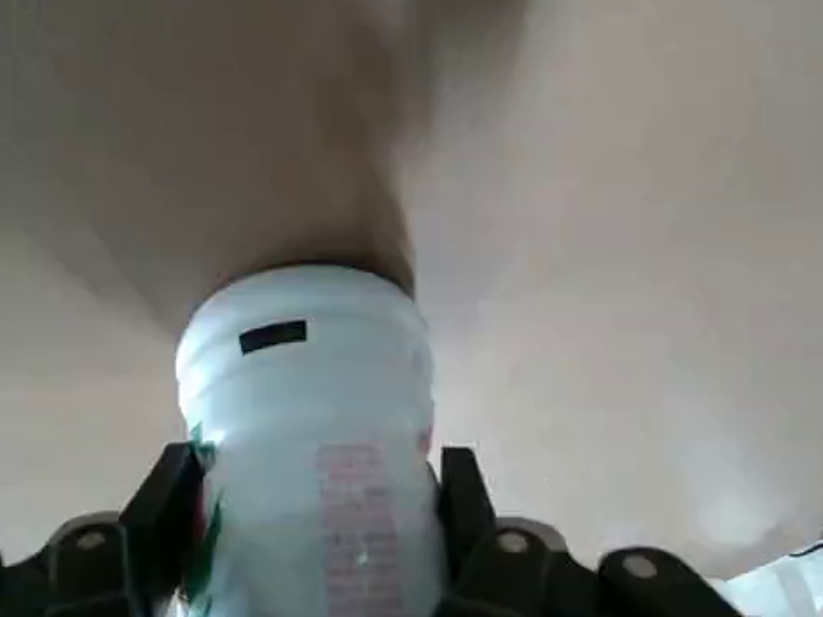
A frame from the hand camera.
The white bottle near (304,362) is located 3.4 centimeters from the end effector's fingertips.
